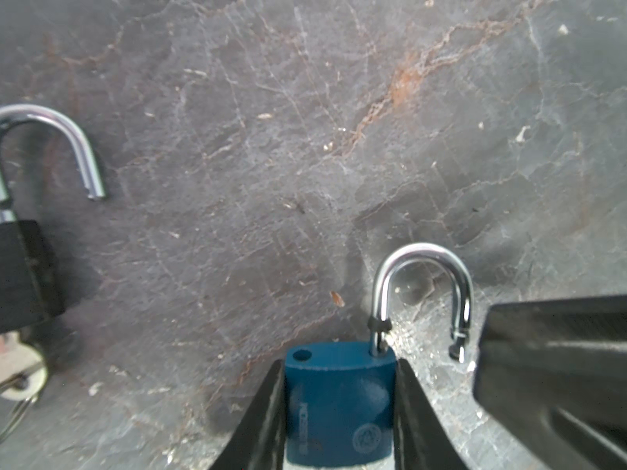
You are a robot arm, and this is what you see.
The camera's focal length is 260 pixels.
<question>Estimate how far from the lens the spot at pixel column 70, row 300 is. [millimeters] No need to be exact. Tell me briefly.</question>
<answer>Approximately 93 mm.</answer>
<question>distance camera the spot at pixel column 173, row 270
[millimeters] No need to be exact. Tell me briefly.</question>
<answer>Roughly 95 mm.</answer>
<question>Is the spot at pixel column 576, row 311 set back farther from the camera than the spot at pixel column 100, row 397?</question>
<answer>No.</answer>
